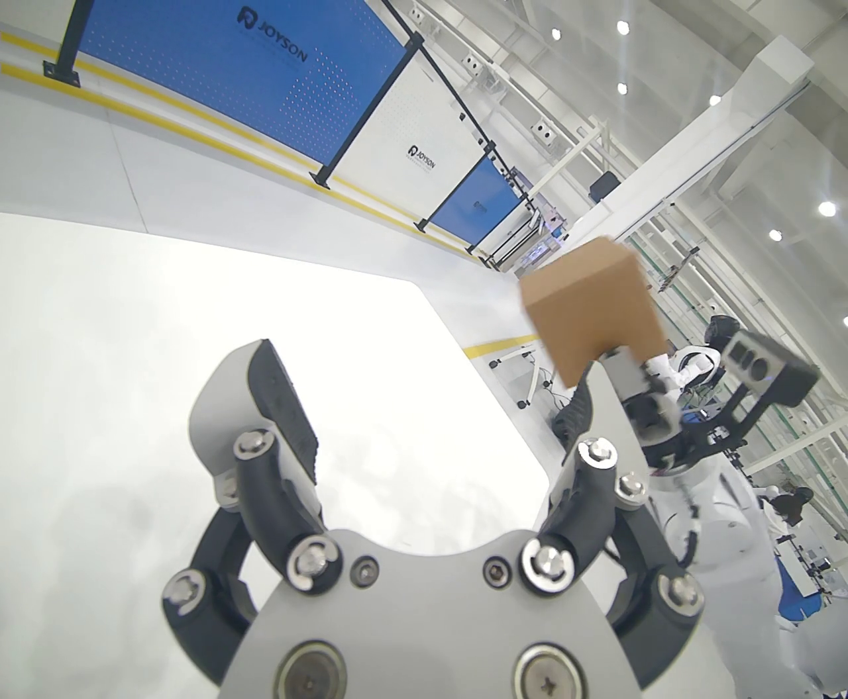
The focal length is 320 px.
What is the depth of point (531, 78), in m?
4.628
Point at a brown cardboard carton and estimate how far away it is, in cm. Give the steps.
Pixel: (587, 304)
Opposite edges: (568, 253), (609, 349)
Size in the image = √((609 - 568)² + (349 - 253)²) = 104 px
Real size ≈ 7.9 cm
Depth = focal length × real size / size in the image = 320 × 7.9 / 104 = 24.3 cm
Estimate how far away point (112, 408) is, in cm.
23.2
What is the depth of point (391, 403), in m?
0.487
